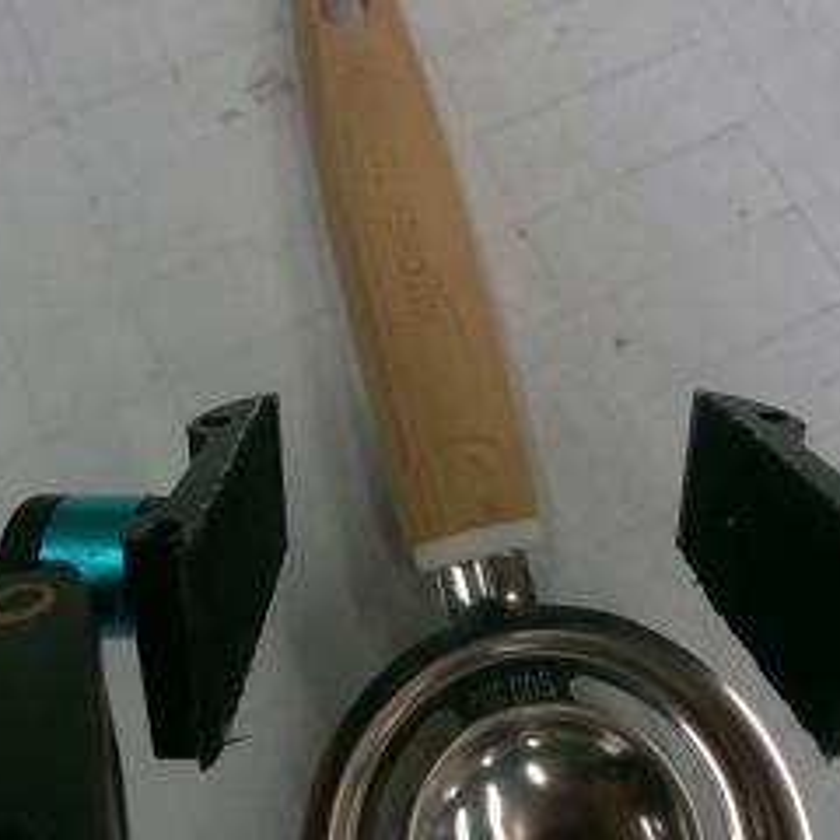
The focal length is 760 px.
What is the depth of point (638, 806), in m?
0.115
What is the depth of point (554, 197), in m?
0.142
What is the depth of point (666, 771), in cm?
11.5
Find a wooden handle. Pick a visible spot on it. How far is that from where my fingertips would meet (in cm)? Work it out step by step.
Where the fingertips would meet: pixel (465, 463), depth ≈ 11.2 cm
Wooden handle: pixel (386, 183), depth ≈ 12.4 cm
Ahead = object depth − fingertip depth = 12.4 − 11.2 = 1.2 cm
Right of the fingertips ≈ -1.2 cm
Down from the fingertips ≈ -4.5 cm
Straight-line distance = √(ahead² + right² + down²) = √(1.2² + (-1.2)² + (-4.5)²) = 4.8 cm
